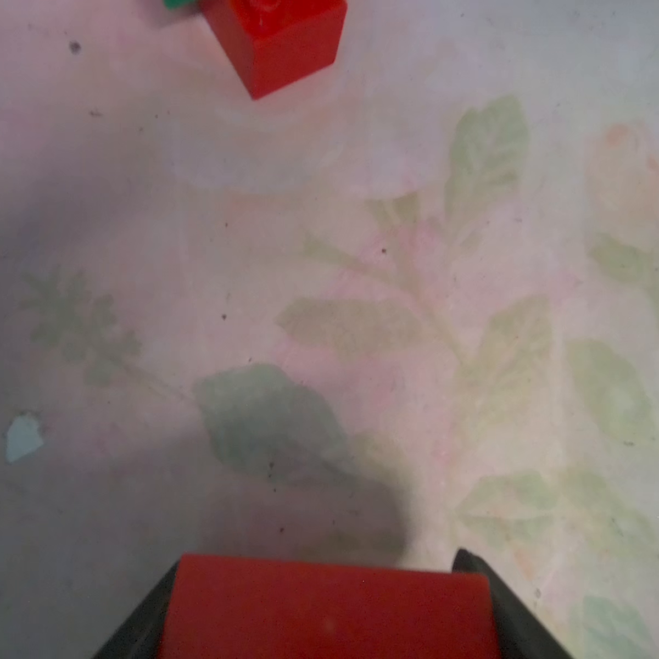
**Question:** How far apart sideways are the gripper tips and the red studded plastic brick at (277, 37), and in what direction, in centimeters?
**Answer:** left by 1.3

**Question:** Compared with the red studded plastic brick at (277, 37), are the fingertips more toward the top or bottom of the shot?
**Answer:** bottom

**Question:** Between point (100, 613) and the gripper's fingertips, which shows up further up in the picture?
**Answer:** the gripper's fingertips

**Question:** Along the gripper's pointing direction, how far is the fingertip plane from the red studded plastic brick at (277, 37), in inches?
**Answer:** 2.4

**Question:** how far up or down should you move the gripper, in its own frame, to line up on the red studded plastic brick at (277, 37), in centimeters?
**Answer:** up by 11.3

